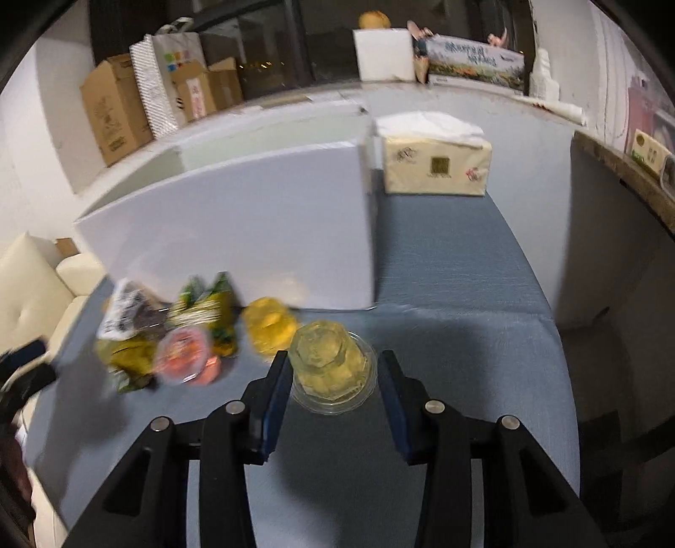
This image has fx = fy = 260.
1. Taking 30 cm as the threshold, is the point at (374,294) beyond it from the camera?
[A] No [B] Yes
[A]
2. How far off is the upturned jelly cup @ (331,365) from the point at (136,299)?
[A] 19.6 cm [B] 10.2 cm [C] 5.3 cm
[A]
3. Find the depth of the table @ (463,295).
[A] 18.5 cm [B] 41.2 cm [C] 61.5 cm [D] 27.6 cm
[A]
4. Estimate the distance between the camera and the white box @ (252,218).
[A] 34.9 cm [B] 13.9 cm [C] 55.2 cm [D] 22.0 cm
[B]
